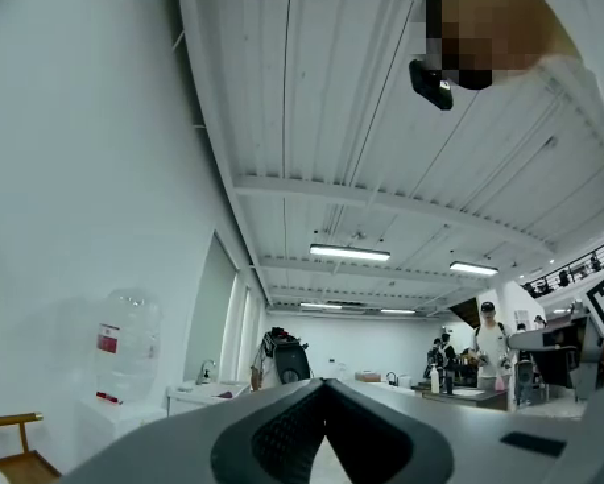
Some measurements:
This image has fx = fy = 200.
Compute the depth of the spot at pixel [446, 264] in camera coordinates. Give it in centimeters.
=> about 351.1 cm
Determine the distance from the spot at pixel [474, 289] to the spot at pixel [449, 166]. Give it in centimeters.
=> about 409.7 cm
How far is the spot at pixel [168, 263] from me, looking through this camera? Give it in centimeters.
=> about 136.5 cm
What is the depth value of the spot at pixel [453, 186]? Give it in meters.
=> about 2.001 m
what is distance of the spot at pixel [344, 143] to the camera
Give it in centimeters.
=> about 185.8 cm
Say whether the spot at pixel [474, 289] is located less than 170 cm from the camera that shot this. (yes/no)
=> no
